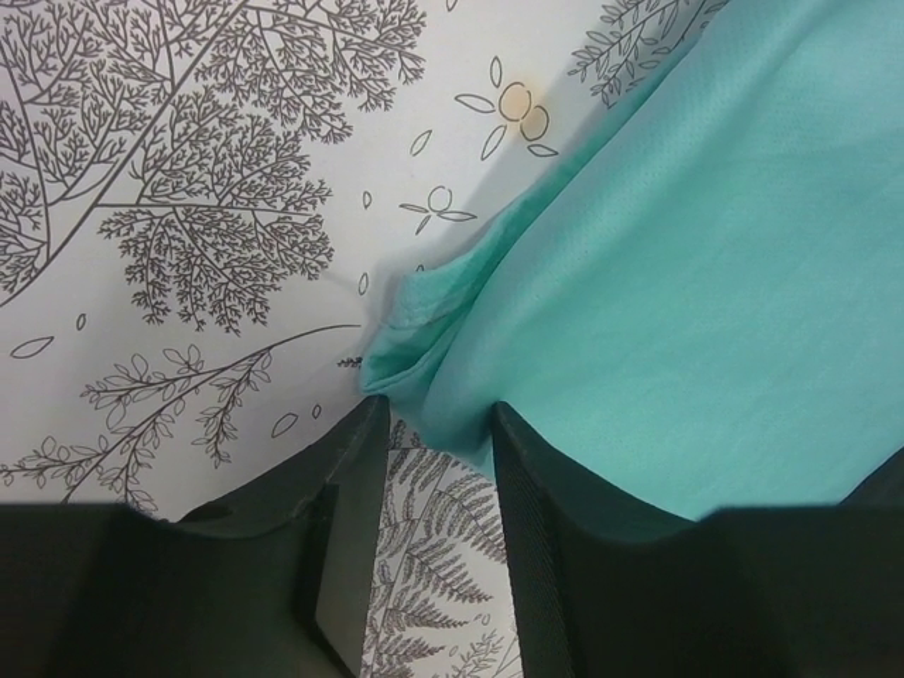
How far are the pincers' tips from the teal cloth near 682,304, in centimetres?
7.8
